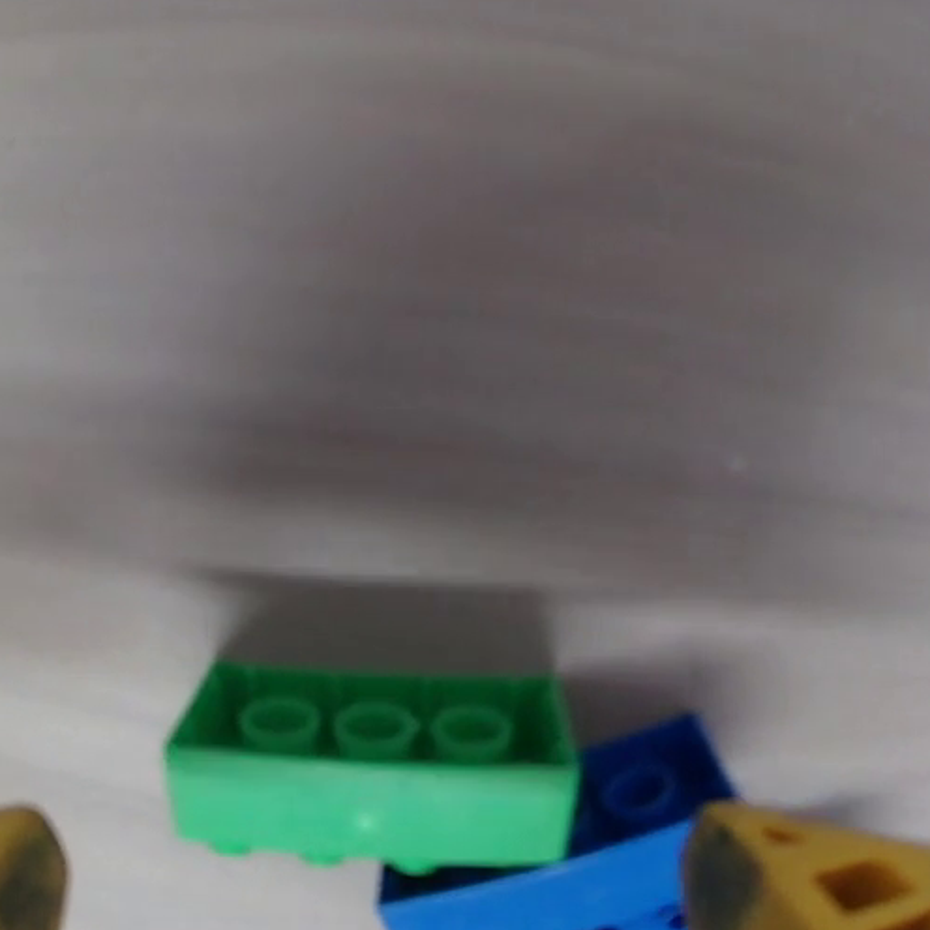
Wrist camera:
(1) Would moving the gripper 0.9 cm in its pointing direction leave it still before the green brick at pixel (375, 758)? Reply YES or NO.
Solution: YES
